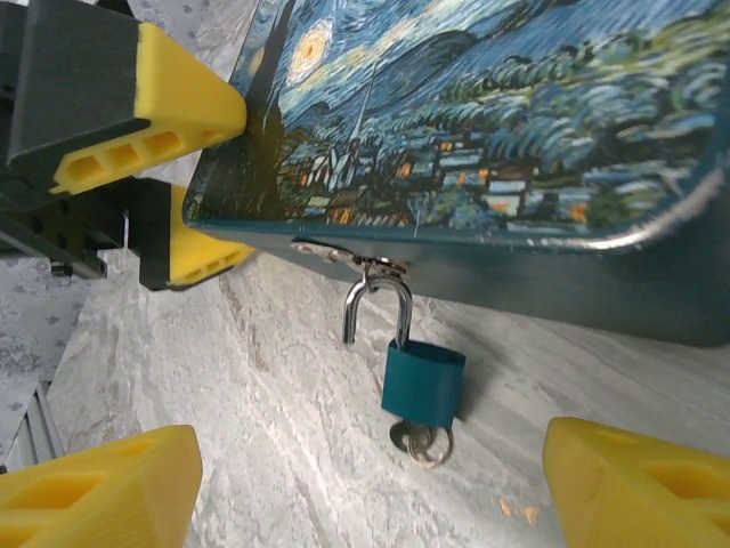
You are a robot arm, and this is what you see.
1. Were the blue starry-night box at (491, 103) exchanged with an item placed at the very middle of the picture, in which direction, left or right, would the blue starry-night box at (491, 103) be carried?
Left.
2. Which border of the image, right or left, is nearer to the blue starry-night box at (491, 103)?
Right.
